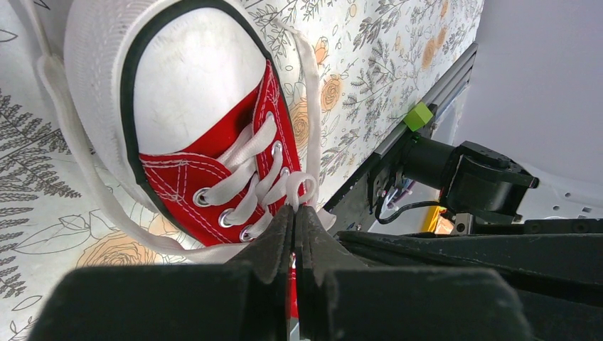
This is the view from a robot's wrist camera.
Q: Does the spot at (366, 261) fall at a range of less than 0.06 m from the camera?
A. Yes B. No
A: B.
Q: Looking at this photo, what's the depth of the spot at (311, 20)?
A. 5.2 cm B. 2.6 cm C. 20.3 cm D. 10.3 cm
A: C.
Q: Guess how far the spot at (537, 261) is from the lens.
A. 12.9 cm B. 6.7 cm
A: A.
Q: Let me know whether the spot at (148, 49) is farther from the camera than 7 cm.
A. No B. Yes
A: B.
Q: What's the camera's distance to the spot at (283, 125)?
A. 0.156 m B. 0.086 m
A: A.
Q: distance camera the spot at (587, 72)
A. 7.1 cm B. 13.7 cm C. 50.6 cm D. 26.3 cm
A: C.
